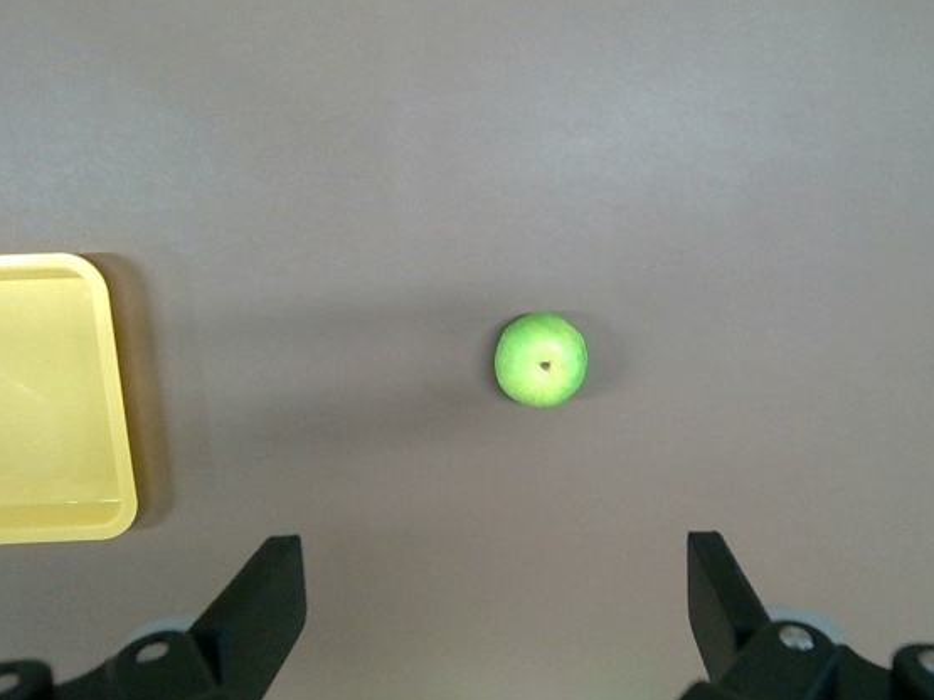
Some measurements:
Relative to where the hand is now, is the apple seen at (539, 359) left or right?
Right.
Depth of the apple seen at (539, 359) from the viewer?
0.536 metres.
